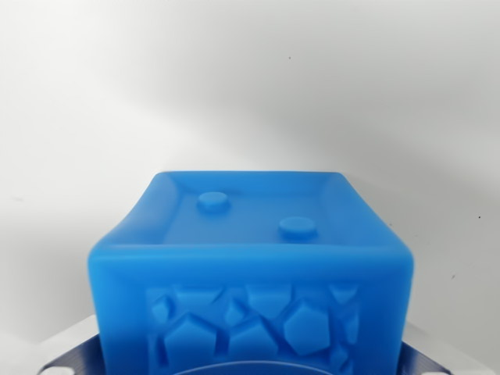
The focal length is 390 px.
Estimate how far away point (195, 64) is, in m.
0.11
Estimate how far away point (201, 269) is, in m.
0.07
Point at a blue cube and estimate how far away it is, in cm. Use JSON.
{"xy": [228, 266], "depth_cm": 6.8}
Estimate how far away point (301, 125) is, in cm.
11.1
